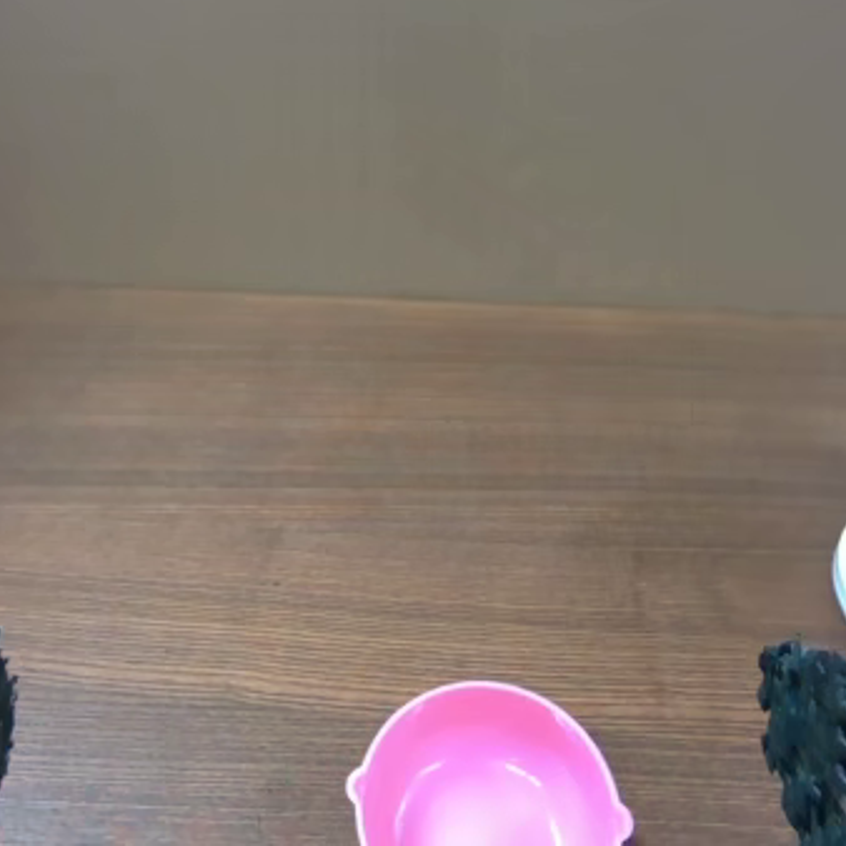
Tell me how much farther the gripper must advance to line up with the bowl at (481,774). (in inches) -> 4 in
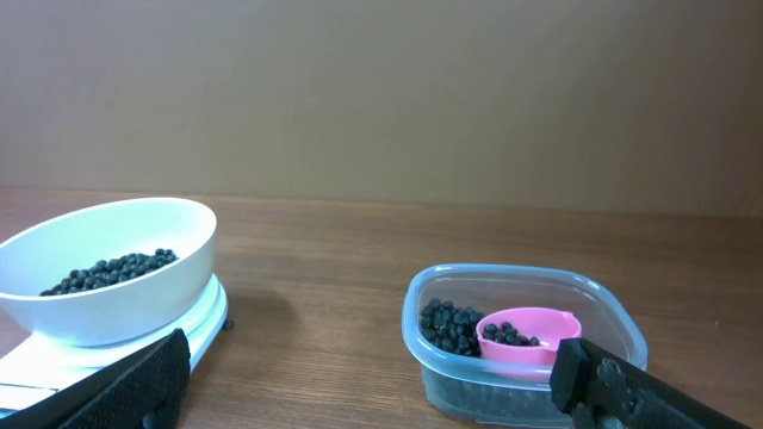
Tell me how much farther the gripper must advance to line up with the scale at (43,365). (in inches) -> 6 in
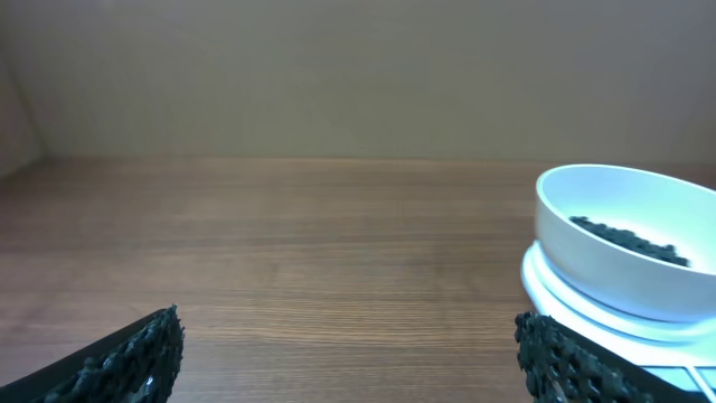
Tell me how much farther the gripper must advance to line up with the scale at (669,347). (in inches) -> 5 in
